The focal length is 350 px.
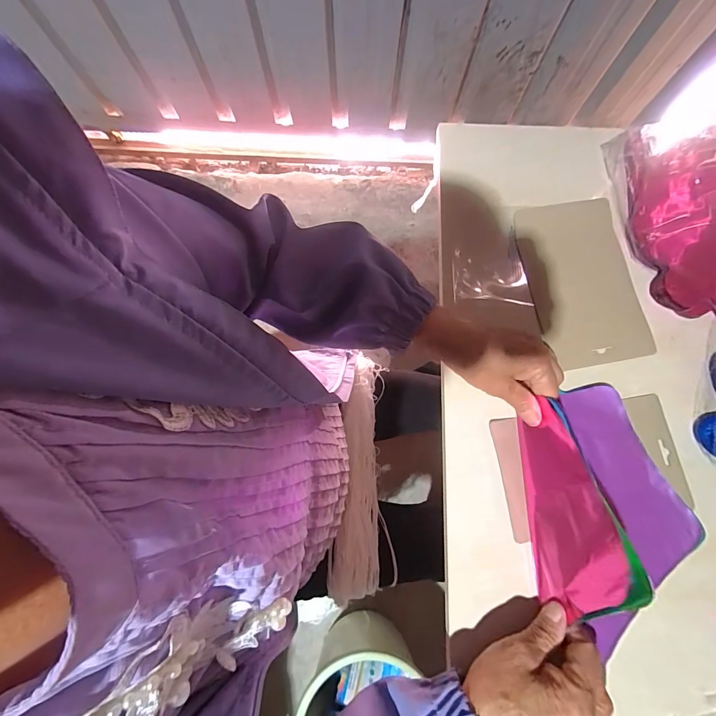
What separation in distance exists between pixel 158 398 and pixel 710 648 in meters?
0.510

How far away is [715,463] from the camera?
1.147 feet

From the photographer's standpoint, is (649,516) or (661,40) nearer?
(649,516)

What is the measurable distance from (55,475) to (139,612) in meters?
0.064

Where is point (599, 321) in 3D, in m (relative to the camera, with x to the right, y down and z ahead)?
(0.263, -0.040, 0.379)

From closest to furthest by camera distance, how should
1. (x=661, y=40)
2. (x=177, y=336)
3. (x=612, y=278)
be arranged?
(x=177, y=336)
(x=612, y=278)
(x=661, y=40)

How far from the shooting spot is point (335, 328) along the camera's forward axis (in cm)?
33.3

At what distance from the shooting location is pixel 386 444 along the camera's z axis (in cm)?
111.5

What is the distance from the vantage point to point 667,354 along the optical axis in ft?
1.215

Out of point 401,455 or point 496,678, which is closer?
point 496,678

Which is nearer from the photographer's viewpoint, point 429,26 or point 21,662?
point 21,662

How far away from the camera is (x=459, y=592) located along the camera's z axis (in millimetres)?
328

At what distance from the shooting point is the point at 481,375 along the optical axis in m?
0.311

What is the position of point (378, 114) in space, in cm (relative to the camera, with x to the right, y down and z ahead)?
(7.3, -88.1, 126.2)

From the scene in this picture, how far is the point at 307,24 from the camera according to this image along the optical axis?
3.502ft

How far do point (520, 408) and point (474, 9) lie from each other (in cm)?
117.0

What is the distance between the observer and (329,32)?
1077mm

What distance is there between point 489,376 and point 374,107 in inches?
51.44

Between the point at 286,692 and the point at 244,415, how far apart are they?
104.9cm

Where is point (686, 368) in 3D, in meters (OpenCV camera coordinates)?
(0.346, 0.011, 0.368)

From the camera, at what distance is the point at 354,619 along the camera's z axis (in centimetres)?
99.8

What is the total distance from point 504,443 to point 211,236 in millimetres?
326

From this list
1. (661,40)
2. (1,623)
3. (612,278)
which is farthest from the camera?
(661,40)
